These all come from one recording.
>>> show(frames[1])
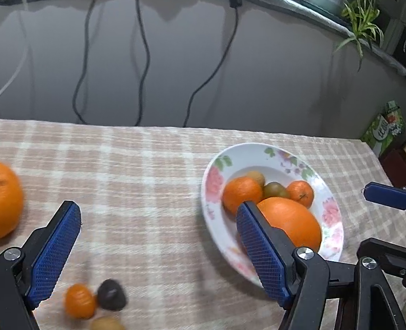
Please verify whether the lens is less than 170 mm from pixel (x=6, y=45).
no
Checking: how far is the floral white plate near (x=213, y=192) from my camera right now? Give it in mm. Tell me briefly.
236 mm from the camera.
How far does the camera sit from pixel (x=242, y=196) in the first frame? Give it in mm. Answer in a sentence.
It's roughly 223 mm from the lens.
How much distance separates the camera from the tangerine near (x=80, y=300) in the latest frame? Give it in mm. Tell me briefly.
Estimated at 141 mm.
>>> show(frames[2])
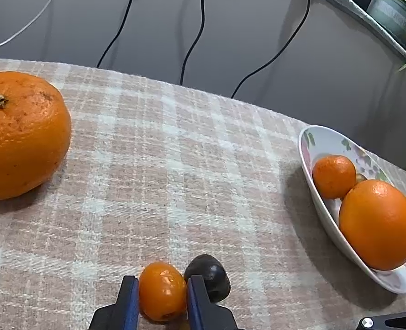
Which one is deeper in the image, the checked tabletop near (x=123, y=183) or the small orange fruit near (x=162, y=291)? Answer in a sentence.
That's the checked tabletop.
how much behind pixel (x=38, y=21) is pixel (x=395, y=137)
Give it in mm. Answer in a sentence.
It's 347 mm deeper.
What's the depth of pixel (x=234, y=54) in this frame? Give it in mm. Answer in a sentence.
The camera is 453 mm from pixel (x=234, y=54).
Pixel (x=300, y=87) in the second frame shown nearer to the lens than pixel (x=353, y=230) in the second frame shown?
no
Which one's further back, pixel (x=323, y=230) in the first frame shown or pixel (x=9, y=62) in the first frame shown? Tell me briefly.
Farther: pixel (x=9, y=62) in the first frame shown
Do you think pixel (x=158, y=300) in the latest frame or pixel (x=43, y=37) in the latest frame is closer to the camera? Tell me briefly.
pixel (x=158, y=300) in the latest frame
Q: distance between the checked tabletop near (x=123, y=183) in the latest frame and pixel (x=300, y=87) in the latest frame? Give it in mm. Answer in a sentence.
I'd say 465 mm.
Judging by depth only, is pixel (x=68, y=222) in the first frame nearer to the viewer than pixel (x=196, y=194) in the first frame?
yes
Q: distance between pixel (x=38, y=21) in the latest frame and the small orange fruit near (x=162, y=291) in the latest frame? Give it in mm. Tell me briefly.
Just about 419 mm.
